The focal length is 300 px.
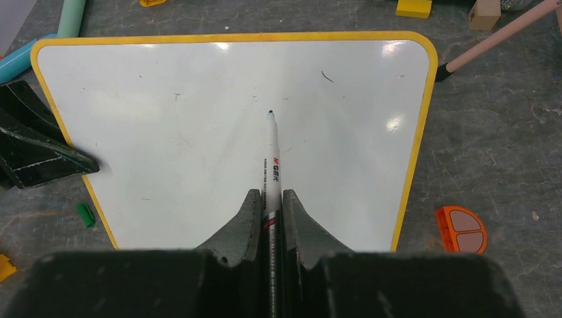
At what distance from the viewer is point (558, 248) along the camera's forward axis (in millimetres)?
349

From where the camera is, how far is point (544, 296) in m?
0.336

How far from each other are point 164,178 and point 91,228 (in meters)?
0.227

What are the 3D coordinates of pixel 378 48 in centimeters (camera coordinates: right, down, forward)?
(7.5, -8.5, 23.0)

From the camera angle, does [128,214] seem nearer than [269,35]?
No

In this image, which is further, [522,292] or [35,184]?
[522,292]

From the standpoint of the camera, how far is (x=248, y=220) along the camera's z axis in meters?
0.101

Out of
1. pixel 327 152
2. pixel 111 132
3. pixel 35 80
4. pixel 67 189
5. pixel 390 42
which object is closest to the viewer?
pixel 390 42

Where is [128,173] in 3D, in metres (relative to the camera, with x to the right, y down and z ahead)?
(-0.166, 0.016, 0.324)

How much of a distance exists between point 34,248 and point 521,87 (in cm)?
75.7

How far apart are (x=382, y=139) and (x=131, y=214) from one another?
0.292 metres

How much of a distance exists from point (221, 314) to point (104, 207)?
379mm

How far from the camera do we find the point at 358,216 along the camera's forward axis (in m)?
0.295

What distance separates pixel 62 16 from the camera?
57.1cm

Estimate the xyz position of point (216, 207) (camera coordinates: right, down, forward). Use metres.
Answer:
(-0.070, 0.052, 0.324)

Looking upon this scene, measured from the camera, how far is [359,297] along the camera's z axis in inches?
1.23

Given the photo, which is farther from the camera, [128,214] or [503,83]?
[503,83]

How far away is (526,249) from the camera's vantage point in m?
0.353

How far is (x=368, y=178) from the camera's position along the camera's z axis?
276 mm

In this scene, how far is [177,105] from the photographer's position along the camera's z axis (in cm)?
27.8

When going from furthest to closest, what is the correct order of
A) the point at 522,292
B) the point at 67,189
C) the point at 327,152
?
1. the point at 67,189
2. the point at 522,292
3. the point at 327,152

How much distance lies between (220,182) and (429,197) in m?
0.268

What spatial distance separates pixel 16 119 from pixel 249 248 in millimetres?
343
